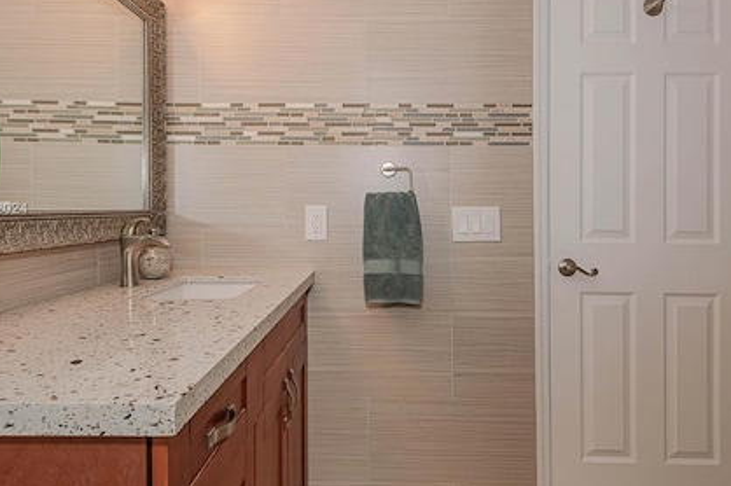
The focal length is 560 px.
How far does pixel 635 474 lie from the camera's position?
2136mm

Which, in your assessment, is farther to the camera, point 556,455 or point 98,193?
point 556,455

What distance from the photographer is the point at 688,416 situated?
2.12m

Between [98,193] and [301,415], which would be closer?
[98,193]

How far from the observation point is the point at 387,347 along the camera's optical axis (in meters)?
2.10

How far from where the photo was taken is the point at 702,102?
6.67 ft

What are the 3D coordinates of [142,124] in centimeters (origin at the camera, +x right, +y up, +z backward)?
(-77, 41, -189)

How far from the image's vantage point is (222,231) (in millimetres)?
2083

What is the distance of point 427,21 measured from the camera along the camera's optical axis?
2021 mm

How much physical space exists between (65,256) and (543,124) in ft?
5.36

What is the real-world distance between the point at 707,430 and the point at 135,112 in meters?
2.36

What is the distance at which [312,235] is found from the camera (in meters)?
2.07

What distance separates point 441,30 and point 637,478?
5.95 feet

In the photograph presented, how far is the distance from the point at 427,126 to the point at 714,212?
111 centimetres

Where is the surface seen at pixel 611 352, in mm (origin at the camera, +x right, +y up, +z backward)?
(915, -403, -2112)

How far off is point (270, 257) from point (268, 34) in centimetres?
83

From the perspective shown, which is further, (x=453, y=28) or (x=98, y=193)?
(x=453, y=28)

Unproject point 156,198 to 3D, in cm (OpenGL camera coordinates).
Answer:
(-75, 16, -199)

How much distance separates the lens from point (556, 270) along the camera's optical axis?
2093 millimetres

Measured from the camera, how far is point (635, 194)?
2.06 m

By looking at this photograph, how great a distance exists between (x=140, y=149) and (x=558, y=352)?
5.48 feet
